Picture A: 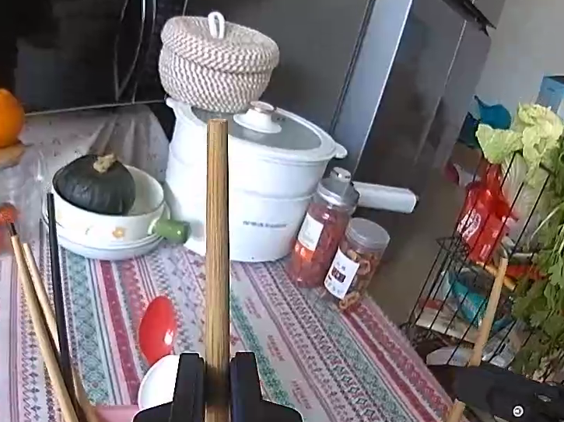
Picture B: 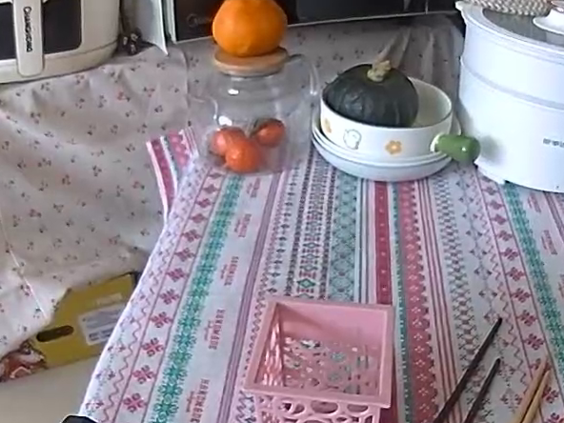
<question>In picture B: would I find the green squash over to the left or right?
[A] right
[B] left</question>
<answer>A</answer>
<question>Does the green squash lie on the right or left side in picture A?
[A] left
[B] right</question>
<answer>A</answer>
